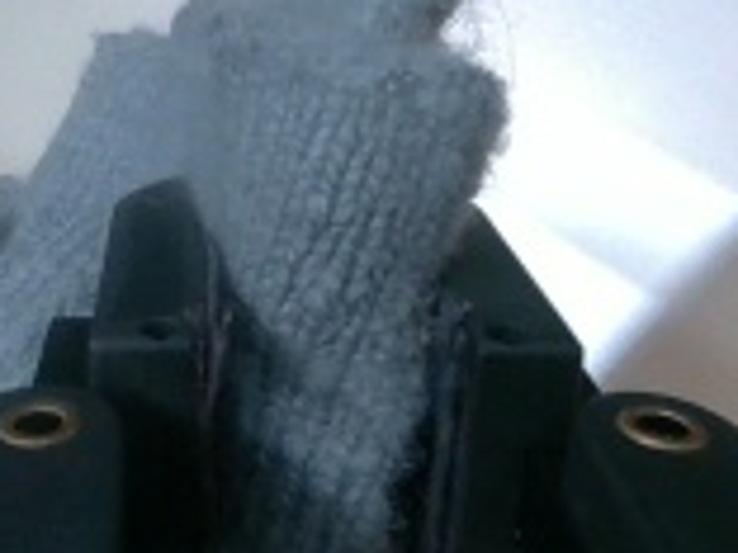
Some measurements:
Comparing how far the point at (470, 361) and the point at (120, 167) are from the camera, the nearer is the point at (470, 361).
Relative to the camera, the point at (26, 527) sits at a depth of 2.3 in.
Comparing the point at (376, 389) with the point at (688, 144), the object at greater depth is the point at (688, 144).
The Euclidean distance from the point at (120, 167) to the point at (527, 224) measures 9.6 in.
